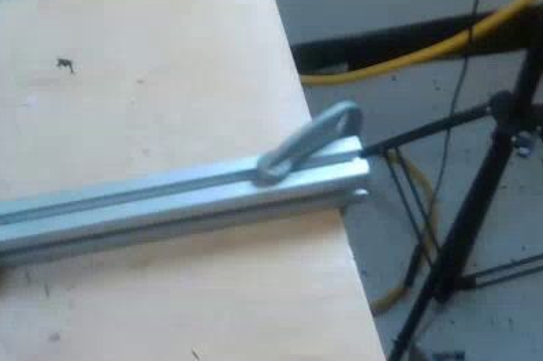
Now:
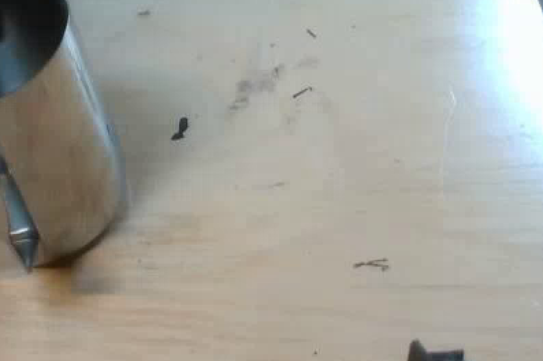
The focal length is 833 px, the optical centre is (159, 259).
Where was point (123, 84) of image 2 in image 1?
out of view
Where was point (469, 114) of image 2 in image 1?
out of view
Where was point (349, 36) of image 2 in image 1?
[224, 356]
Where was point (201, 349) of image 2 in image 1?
out of view
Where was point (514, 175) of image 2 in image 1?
out of view
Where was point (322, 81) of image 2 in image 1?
out of view
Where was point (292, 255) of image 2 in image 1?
out of view
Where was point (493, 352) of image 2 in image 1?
out of view
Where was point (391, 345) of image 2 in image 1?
out of view
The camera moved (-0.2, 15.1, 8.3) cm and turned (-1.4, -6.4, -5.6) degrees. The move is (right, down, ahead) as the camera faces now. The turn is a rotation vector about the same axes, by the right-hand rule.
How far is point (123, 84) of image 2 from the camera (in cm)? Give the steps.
Same point in image 1: out of view, so can't triangulate
Depth by eye ≈ 38.7 cm
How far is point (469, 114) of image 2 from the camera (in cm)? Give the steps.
Same point in image 1: out of view, so can't triangulate
Depth by eye ≈ 34.6 cm
